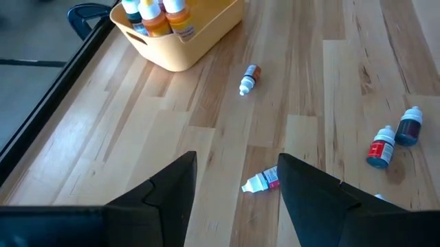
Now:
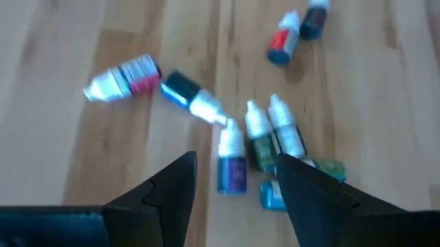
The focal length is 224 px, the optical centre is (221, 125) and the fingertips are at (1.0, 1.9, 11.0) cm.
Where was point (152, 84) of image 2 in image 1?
[281, 183]
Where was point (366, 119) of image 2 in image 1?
out of view
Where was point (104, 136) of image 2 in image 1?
[250, 217]
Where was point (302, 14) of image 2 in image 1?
[395, 127]
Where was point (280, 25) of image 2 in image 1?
[375, 138]
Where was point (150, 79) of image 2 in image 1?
[281, 181]
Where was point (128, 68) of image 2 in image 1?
[267, 172]
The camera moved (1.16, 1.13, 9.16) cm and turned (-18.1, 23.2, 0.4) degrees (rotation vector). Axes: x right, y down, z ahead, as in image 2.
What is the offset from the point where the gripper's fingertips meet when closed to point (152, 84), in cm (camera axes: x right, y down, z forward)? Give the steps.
Same point in image 1: (281, 183)
Lens distortion: small
Corrected for the turn = (281, 183) rotated by (18.1, -23.2, -0.4) degrees = (188, 109)
Parallax in x = 188 - 152 = 36 px
Pixels from centre = 188 - 221 = -33 px
Depth = (focal length * move right - pixels from centre * move ahead) / parallax = (224 * 1.16 - (-33) * 9.16) / 36 = (259.84 - (-302.28)) / 36 = 562.12 / 36 = 15.6 cm
Right of the camera = (x - centre x) * depth / focal length = (152 - 221) * 15.6 / 224 = -4.8 cm
Down from the camera = (y - centre y) * depth / focal length = (84 - 125) * 15.6 / 224 = -2.9 cm
Offset = (right, down, depth) - fingertips = (-4.8, -2.9, 15.6) - (1.0, 1.9, 11.0) = (-5.8, -4.8, 4.6) cm
Between the fingers? no
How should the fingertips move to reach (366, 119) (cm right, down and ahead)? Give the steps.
Same point in image 1: out of view, so can't triangulate
Depth ≈ 18.8 cm
Right of the camera ≈ 12.4 cm
Down from the camera ≈ -0.5 cm
Offset = (right, down, depth) - fingertips = (12.4, -0.5, 18.8) - (1.0, 1.9, 11.0) = (11.4, -2.4, 7.8) cm
Between the fingers? no
